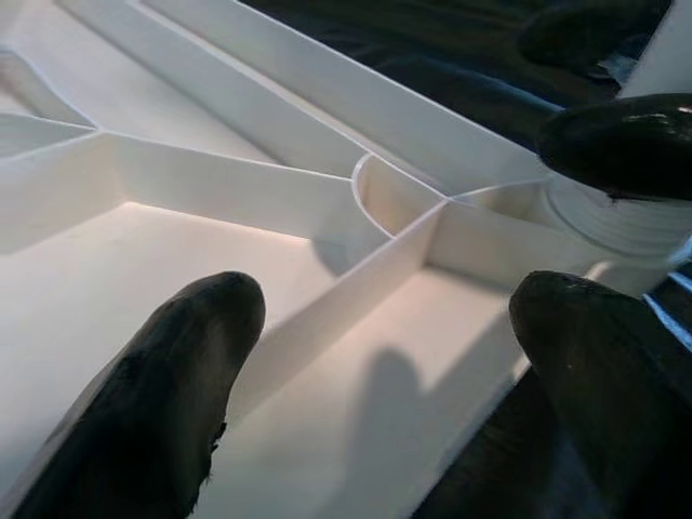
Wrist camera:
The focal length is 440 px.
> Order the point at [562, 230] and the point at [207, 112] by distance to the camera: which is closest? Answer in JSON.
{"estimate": "point at [562, 230]"}
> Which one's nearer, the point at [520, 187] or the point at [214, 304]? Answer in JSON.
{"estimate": "point at [214, 304]"}
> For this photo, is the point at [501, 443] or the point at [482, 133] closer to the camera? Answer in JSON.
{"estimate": "point at [501, 443]"}
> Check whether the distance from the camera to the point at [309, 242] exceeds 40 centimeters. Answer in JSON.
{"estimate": false}
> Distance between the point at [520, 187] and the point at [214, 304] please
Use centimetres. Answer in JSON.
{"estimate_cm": 12.3}
